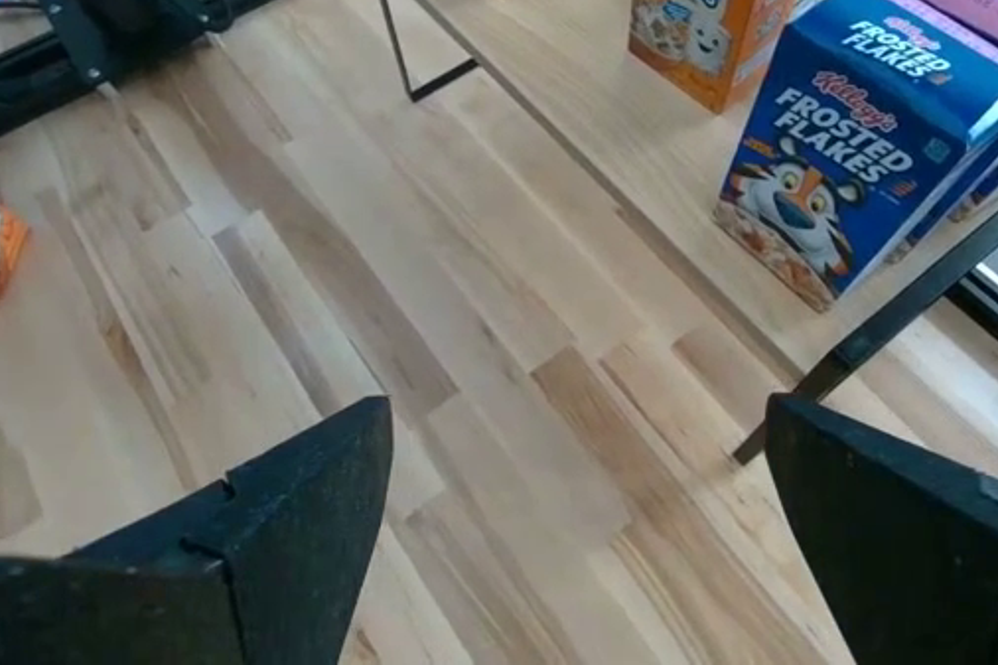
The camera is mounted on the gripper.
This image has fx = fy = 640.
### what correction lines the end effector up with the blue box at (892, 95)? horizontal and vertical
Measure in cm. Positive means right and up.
[10.6, 4.8]

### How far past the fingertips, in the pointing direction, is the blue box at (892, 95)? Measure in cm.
11.8

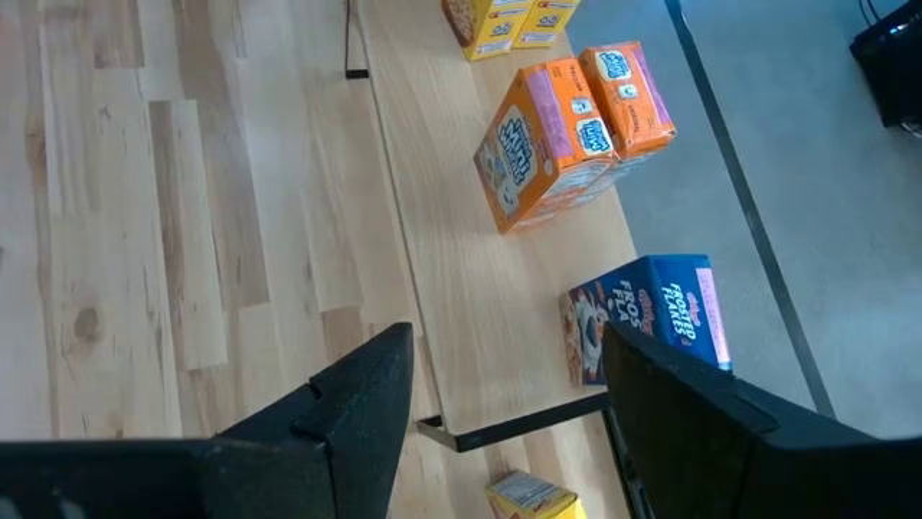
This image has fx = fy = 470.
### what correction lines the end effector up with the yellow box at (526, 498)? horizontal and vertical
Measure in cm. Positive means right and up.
[3.7, -27.4]

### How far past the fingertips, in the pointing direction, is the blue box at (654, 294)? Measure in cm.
14.5

